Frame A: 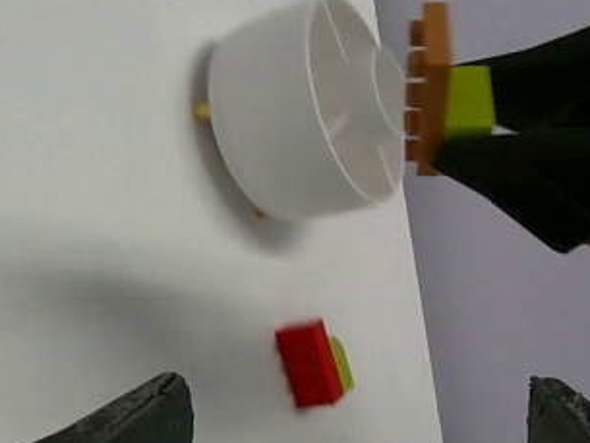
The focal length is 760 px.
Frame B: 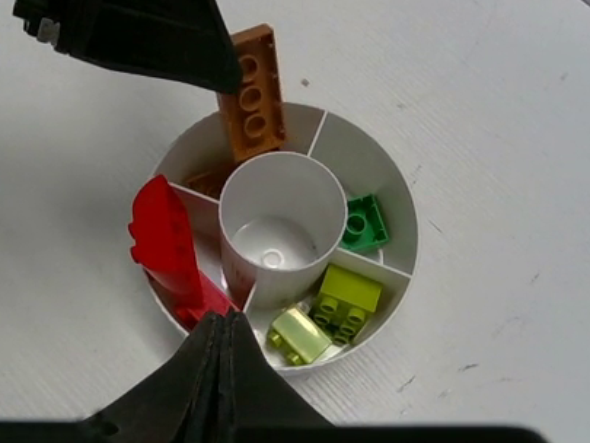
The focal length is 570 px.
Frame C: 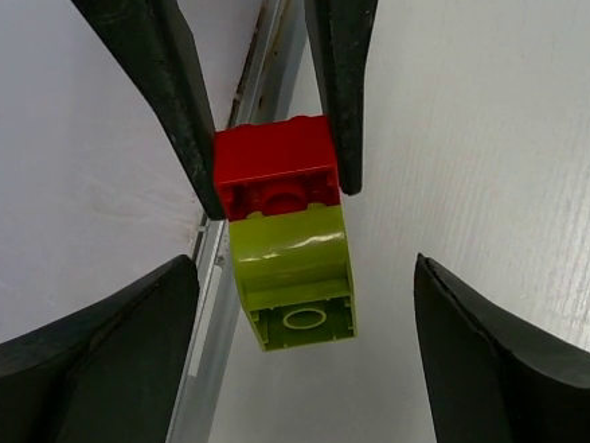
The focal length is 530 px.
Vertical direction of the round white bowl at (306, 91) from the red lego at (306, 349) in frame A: up
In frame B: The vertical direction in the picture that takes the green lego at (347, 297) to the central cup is up.
